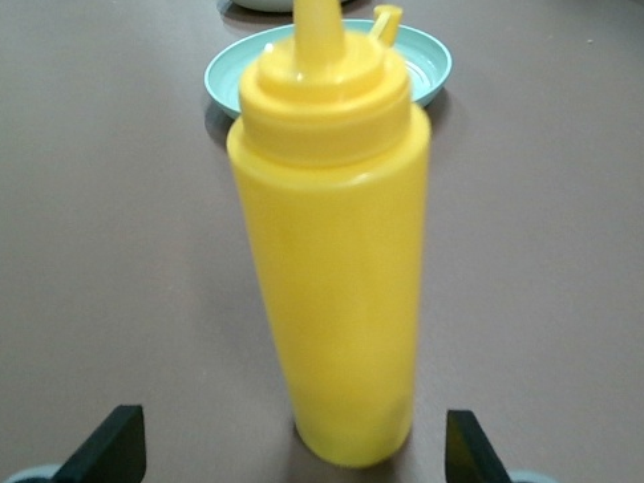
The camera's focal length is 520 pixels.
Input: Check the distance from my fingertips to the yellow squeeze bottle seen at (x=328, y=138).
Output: 4.0 inches
